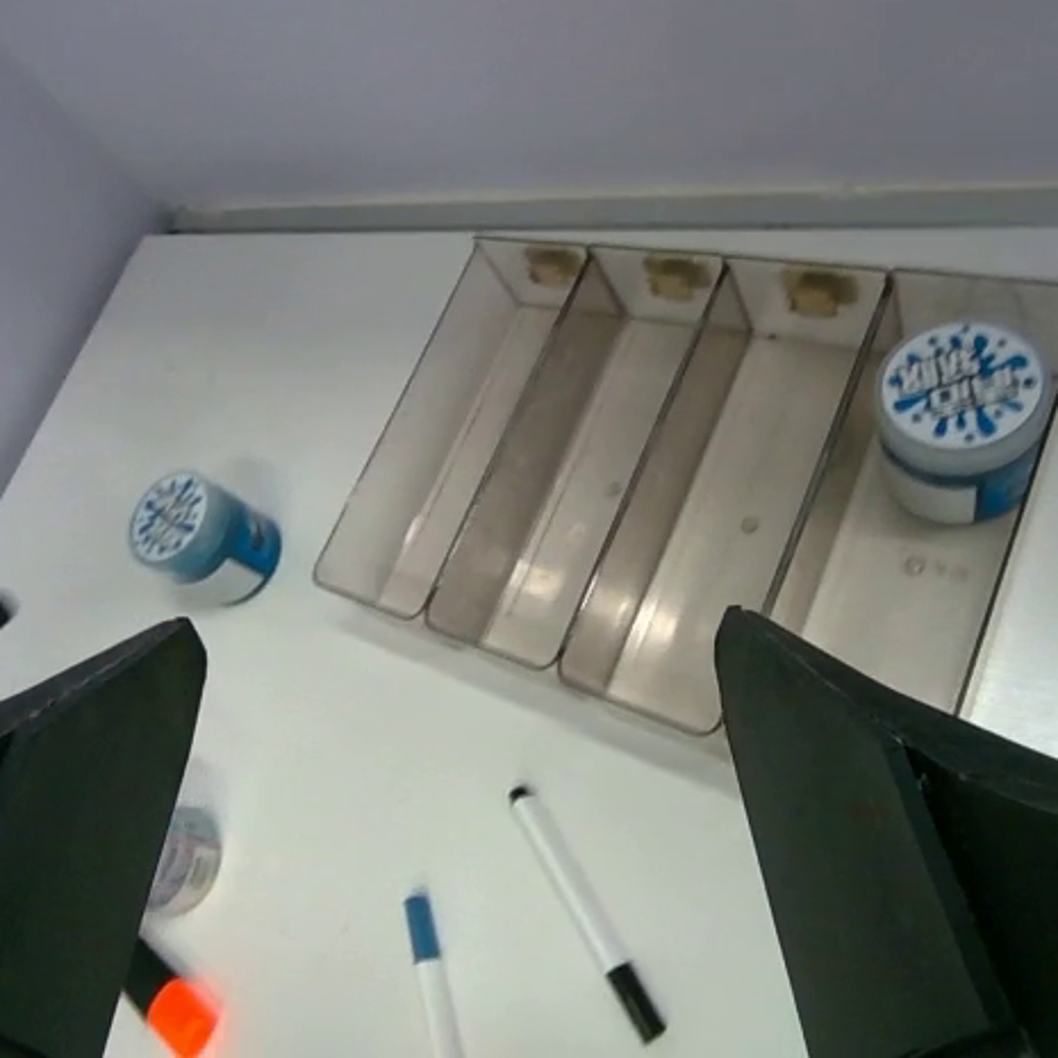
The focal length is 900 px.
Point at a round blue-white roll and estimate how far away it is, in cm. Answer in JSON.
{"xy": [194, 533], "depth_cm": 52.3}
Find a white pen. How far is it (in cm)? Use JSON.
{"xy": [592, 927], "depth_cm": 39.9}
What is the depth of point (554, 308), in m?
0.57
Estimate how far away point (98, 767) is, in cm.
11.0
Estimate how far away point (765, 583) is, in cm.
43.4
